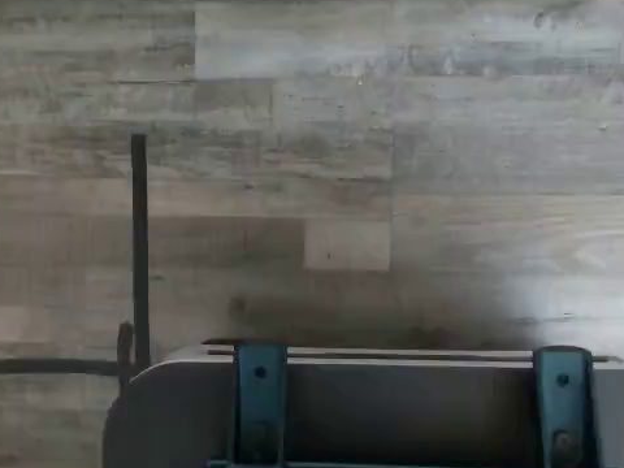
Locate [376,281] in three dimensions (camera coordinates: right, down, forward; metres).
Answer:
(0.079, 0.058, 0.963)

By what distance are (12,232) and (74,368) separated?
19.1cm

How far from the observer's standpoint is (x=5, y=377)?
3.246 ft

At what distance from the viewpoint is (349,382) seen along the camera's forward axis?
0.64m

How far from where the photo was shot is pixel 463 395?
2.086 ft

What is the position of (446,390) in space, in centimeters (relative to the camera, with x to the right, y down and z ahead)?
(10.9, 12.6, 63.7)

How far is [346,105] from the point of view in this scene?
964 millimetres

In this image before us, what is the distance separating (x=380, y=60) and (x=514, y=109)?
0.562 feet

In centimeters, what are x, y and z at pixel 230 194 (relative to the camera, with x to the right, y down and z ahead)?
(-10.1, -4.9, 97.3)

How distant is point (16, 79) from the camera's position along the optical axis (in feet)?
3.23

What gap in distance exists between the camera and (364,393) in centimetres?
64.1

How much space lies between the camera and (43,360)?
3.236 ft

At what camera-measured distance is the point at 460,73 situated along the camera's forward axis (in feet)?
3.14

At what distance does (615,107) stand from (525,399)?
46.6 cm

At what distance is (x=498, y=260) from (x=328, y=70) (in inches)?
12.21

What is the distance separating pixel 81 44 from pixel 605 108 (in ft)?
2.11

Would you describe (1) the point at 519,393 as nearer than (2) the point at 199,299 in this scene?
Yes

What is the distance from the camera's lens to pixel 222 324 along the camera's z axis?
974 mm

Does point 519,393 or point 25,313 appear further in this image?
point 25,313

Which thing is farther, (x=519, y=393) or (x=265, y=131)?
(x=265, y=131)

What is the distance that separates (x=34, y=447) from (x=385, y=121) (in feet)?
1.98
